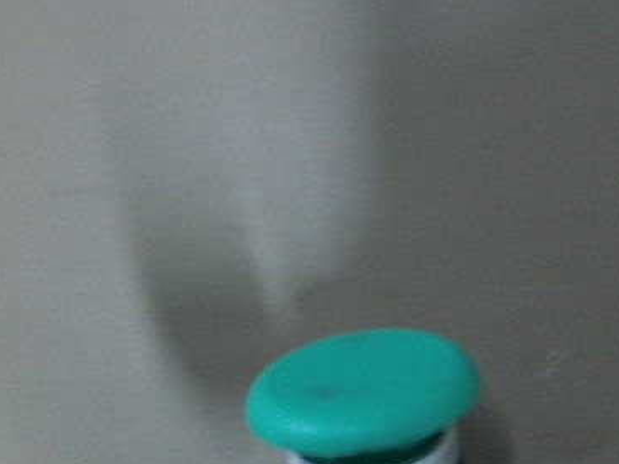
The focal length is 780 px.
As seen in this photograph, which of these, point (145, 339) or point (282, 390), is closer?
point (282, 390)

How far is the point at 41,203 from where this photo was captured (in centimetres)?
17.1

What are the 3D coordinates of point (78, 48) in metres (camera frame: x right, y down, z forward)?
(-0.048, -0.038, 0.163)

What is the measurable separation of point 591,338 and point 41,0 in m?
0.13

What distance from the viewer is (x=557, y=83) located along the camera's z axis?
0.500 ft

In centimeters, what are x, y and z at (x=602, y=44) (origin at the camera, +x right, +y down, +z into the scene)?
(5.8, -3.7, 15.0)

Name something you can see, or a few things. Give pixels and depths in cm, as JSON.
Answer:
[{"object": "green button", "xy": [361, 395], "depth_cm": 13.3}]

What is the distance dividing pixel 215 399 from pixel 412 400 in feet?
0.19

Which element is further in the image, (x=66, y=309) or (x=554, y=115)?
(x=66, y=309)

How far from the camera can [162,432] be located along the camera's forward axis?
0.18 m

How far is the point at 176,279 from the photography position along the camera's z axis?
0.558ft

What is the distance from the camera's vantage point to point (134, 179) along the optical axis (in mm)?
167

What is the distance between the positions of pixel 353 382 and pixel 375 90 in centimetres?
5.9

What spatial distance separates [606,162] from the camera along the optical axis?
15.4 centimetres

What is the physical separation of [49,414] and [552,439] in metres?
0.11

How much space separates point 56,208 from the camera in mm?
171

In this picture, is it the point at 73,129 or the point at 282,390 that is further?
the point at 73,129

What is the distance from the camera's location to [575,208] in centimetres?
15.6
